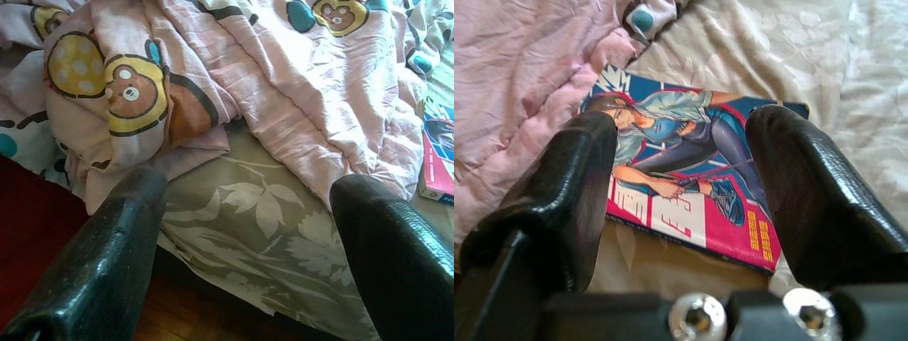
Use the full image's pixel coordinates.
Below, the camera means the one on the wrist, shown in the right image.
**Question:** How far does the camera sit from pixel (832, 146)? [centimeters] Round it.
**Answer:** 6 cm.

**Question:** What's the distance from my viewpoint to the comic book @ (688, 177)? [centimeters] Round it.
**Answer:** The comic book @ (688, 177) sits about 24 cm away.

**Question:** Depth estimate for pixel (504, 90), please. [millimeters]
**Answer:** It's about 280 mm away.

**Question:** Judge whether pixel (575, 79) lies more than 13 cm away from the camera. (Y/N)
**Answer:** Y

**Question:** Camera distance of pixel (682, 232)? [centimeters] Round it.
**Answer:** 21 cm, roughly.

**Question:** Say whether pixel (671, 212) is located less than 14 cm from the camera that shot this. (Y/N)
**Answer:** N

